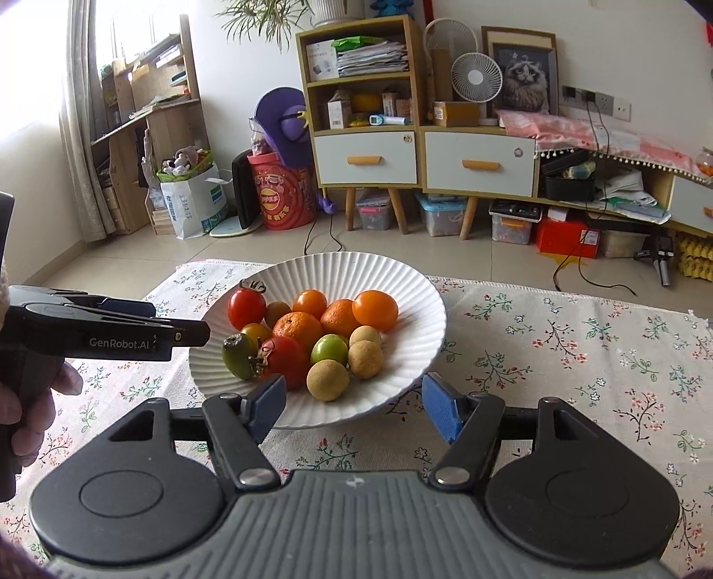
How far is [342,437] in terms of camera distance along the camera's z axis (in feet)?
0.699

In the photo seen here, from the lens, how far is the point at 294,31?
38.73 inches

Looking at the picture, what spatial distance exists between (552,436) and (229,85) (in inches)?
69.71

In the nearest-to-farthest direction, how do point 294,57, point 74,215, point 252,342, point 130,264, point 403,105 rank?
point 252,342, point 403,105, point 294,57, point 130,264, point 74,215

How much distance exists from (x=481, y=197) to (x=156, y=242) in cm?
161.4

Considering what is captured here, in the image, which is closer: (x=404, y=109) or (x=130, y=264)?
(x=404, y=109)

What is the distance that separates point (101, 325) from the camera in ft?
0.406

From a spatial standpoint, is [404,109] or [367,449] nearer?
[367,449]

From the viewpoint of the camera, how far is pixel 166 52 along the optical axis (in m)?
1.228

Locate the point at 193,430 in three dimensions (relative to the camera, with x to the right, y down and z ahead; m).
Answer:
(-0.045, 0.036, 0.081)

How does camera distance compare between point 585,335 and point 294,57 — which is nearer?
point 585,335

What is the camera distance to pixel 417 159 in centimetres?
100.5

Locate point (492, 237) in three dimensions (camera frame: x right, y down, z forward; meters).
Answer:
(0.511, -0.240, 1.136)

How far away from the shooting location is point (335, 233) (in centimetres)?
128.3

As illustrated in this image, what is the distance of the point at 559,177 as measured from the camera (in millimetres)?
851

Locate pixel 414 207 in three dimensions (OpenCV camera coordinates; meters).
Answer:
(0.230, -0.360, 1.206)

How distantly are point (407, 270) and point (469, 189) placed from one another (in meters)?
0.848

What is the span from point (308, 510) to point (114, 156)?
232.3 cm

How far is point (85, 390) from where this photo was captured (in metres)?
0.270

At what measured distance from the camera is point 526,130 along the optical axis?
0.822 meters

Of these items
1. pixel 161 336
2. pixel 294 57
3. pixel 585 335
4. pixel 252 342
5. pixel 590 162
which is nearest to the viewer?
pixel 161 336

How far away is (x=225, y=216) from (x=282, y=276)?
1457 mm

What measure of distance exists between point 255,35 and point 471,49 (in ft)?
2.990
